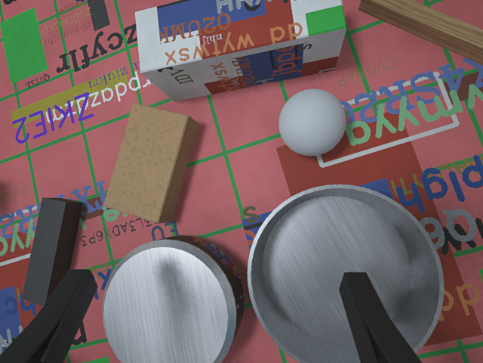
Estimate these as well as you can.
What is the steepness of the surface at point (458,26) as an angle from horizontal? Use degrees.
roughly 0°
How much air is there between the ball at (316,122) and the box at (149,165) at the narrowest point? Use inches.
roughly 2.3 inches
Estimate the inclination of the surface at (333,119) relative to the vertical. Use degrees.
roughly 54°
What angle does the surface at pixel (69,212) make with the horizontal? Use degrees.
roughly 90°
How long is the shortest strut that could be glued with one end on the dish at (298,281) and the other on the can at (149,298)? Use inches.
roughly 0.4 inches
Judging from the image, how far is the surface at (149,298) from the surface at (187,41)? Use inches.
roughly 5.9 inches
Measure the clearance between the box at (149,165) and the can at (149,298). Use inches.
roughly 0.4 inches
